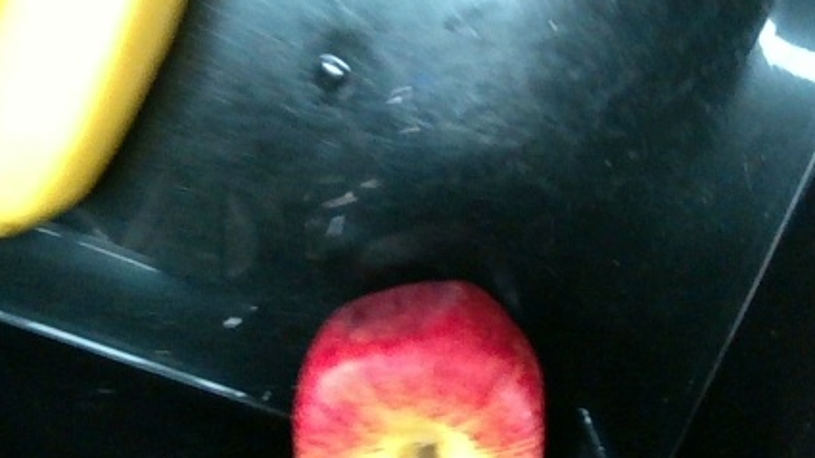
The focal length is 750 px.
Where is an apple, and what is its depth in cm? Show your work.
Location: (419, 405)
Endpoints: (294, 423), (543, 423)
Size in pixels = 543 - 294 = 249 px
Actual size ≈ 6.2 cm
Distance = focal length × actual size / size in pixels = 750 × 6.2 / 249 = 18.7 cm
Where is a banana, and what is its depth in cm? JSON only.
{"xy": [66, 50], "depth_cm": 18.1}
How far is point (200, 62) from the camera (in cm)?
22.0
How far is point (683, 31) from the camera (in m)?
0.225
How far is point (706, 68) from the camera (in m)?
0.227
